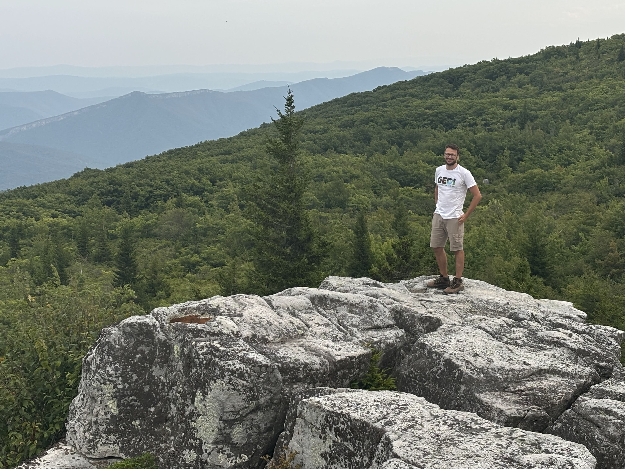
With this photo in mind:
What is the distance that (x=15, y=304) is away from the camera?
66.4 feet

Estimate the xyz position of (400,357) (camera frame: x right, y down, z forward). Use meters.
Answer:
(1.27, 1.79, 7.30)

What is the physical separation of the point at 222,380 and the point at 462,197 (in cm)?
566

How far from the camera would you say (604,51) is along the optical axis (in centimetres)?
7094

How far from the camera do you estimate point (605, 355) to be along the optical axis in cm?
715

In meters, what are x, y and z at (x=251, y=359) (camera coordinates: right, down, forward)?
(-0.69, 1.42, 5.68)

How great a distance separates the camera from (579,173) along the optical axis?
41.1 meters

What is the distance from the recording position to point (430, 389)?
640 cm

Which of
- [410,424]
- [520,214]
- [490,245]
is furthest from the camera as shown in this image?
[520,214]

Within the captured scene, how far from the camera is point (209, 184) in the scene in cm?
5322

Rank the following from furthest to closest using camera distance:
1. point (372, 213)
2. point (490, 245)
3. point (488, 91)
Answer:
point (488, 91), point (372, 213), point (490, 245)

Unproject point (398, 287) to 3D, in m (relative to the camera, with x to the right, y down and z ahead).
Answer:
(1.79, 1.12, 10.48)

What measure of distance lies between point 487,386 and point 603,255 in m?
21.2

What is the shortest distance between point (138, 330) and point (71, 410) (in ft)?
4.33

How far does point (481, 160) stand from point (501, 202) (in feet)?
43.4

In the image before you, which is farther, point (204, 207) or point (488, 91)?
point (488, 91)

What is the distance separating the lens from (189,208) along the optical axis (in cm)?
4703

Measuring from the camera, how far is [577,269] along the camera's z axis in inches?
917

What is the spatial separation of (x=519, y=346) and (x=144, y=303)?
2232 cm

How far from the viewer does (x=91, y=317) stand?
857cm

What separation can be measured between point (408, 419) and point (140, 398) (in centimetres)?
333

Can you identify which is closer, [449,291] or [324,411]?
[324,411]

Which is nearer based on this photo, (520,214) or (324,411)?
(324,411)
